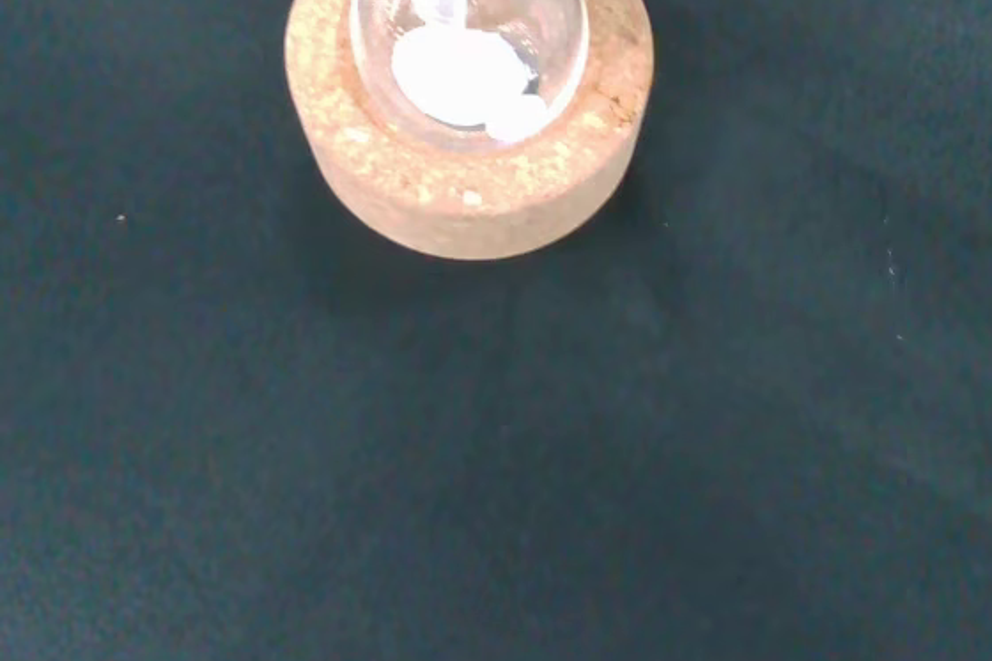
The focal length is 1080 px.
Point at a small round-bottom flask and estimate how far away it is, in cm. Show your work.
Location: (470, 36)
Edge pixels: (353, 4), (583, 4)
Size in pixels = 583 − 353 = 230 px
True size ≈ 4.8 cm
Distance = focal length × true size ÷ size in pixels = 1080 × 4.8 ÷ 230 = 22.5 cm
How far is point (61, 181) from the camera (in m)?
0.24
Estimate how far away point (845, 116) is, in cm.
26.7
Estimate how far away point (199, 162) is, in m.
0.25
